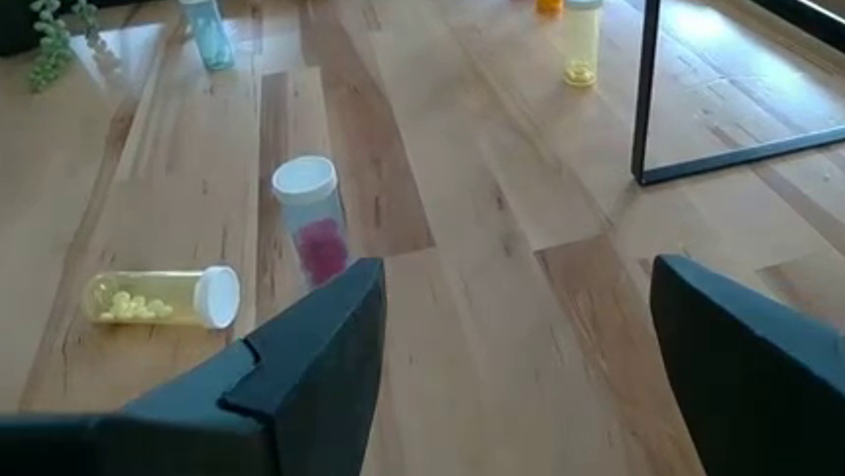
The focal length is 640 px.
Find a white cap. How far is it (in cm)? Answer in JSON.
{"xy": [305, 178], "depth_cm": 26.6}
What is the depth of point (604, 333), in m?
0.266
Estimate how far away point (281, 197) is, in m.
0.263
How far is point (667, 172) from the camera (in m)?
0.351
